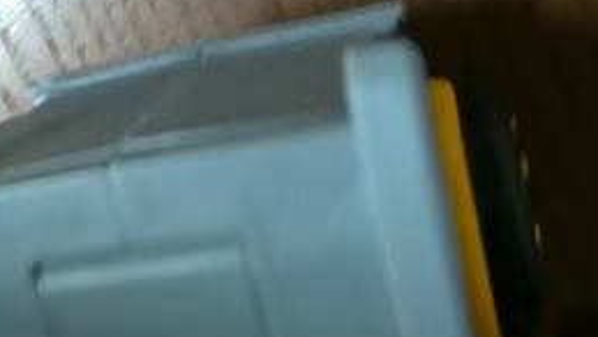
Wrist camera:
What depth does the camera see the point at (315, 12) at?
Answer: The z-distance from the camera to the point at (315, 12) is 4.4 inches.
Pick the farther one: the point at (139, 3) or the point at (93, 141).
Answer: In this photo, of the point at (139, 3) and the point at (93, 141), the more distant one is the point at (139, 3).
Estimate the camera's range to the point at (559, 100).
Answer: Relative to the camera, the point at (559, 100) sits at a depth of 4.4 inches.
